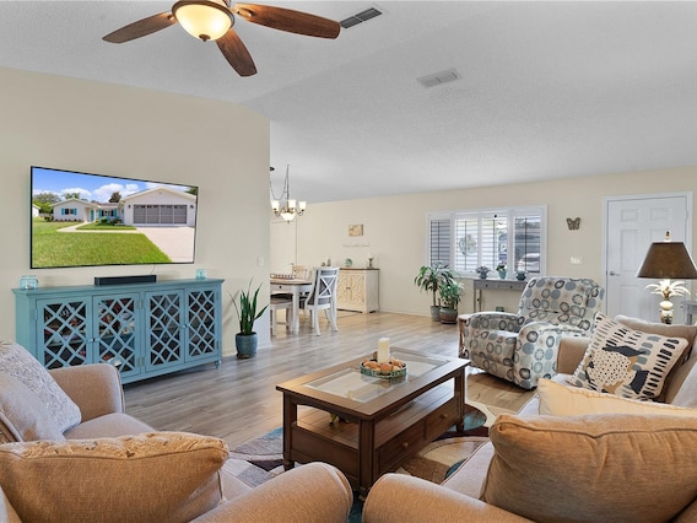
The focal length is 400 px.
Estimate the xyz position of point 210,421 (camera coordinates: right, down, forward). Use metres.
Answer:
(-0.97, 1.13, 2.85)

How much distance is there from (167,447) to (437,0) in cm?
282

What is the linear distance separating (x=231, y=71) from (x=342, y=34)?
114 cm

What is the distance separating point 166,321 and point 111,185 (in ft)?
4.30

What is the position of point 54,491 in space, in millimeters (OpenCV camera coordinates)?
(-558, 437, 772)

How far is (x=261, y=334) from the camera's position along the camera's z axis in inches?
190

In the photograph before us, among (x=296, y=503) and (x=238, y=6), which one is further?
(x=238, y=6)

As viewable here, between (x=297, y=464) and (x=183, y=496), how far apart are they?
160 cm

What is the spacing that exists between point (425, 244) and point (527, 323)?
388 cm

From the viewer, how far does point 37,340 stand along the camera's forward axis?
9.87 feet

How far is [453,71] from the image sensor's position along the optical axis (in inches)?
138

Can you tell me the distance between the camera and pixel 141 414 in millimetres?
2975

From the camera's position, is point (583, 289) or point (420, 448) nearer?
point (420, 448)

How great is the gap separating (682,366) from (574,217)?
4855mm

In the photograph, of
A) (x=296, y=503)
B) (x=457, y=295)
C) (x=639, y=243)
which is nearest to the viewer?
(x=296, y=503)

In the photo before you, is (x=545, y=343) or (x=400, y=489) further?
(x=545, y=343)

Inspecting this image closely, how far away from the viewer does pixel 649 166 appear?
547cm

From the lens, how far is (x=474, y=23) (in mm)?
2821

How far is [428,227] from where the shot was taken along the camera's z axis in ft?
25.2

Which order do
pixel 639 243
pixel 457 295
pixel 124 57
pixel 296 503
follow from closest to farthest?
pixel 296 503 → pixel 124 57 → pixel 639 243 → pixel 457 295

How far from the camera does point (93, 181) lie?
3.54 metres

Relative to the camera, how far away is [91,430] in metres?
1.65

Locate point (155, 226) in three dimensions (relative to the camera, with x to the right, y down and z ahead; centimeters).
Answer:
(-188, -34, 395)
